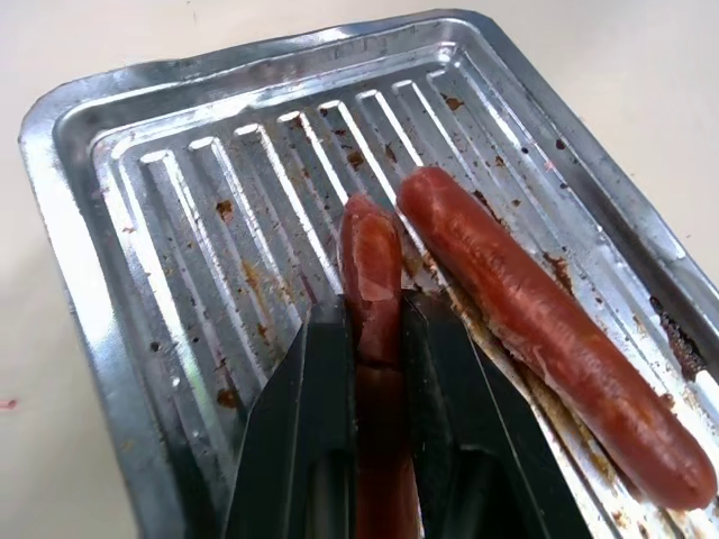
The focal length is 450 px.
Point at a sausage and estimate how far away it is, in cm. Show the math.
Position in the image: (537, 320)
Endpoints: (530, 366), (586, 314)
Span in pixels = sqrt((586 - 530)^2 + (366 - 314)^2) = 76 px
True span ≈ 1.8 cm
Depth = focal length * true span / span in pixels = 450 * 1.8 / 76 = 10.7 cm
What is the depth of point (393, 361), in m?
0.087
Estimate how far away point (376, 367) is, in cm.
8.7
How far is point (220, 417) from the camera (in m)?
0.094
